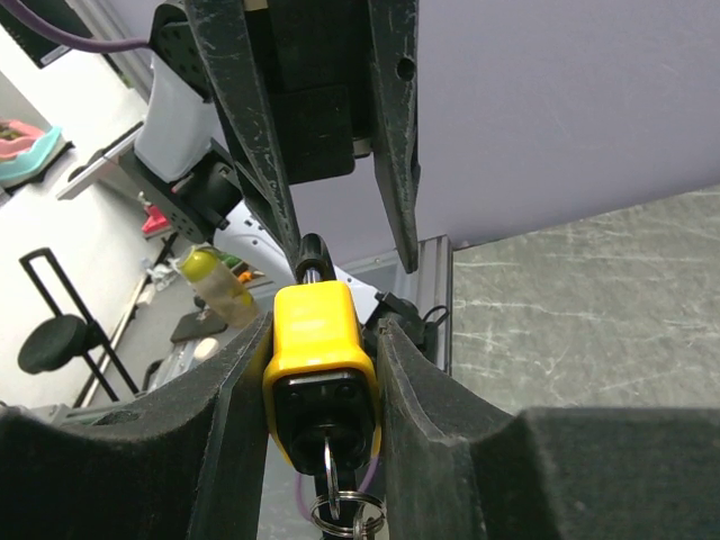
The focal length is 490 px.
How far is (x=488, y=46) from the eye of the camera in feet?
2.05

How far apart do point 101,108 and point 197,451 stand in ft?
12.14

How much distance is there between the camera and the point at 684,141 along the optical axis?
0.67 meters

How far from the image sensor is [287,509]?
59.6 centimetres

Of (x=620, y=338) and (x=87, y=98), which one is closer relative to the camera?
(x=620, y=338)

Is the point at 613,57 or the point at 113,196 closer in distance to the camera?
the point at 613,57

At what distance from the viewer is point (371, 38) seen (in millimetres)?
194

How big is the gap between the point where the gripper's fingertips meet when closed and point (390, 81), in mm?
107

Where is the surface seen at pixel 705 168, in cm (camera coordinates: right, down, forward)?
(48.2, -14.2, 68.7)

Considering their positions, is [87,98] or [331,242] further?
[87,98]

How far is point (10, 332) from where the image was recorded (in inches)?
90.19

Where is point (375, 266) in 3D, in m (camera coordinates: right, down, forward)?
(0.026, -0.007, 0.876)

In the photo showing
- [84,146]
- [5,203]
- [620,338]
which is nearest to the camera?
[620,338]

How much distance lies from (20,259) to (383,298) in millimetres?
1826

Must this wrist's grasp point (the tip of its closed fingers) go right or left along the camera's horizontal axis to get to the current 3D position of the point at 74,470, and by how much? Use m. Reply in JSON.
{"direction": "left", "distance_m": 0.016}

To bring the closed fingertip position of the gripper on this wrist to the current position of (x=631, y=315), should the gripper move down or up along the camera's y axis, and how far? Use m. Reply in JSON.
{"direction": "down", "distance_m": 0.036}

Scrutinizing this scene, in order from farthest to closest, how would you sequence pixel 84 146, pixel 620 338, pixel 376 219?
pixel 84 146, pixel 376 219, pixel 620 338

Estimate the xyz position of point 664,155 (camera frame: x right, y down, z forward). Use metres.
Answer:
(0.423, -0.159, 0.685)

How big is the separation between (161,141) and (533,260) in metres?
0.53

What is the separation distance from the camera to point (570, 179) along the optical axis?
731 millimetres

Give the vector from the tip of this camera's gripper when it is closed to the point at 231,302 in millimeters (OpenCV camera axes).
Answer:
(-232, 42, 758)

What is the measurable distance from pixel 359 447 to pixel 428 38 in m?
0.62

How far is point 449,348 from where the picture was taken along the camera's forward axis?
2.206 ft

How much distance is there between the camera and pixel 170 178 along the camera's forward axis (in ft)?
1.61

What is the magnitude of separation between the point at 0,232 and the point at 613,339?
9.233ft

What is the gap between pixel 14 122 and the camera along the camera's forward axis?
8.814 ft
